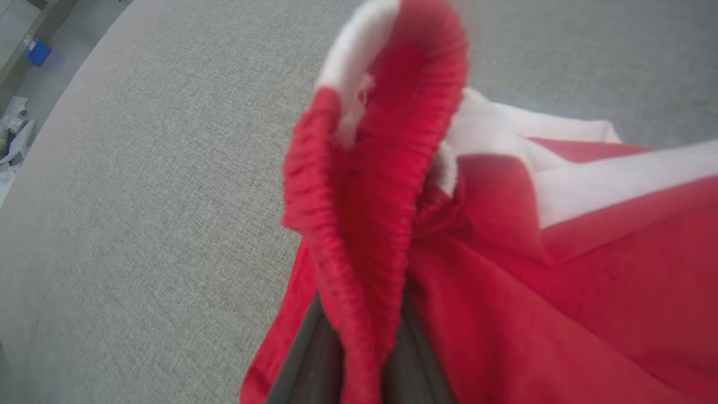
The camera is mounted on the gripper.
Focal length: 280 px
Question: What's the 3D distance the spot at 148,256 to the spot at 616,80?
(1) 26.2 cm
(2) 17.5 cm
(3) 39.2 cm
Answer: (1)

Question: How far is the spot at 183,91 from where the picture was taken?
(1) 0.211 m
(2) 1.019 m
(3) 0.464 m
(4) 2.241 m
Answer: (1)

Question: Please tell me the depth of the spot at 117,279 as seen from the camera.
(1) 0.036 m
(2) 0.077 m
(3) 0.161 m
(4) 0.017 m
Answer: (3)

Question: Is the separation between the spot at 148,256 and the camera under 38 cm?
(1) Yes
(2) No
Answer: (1)

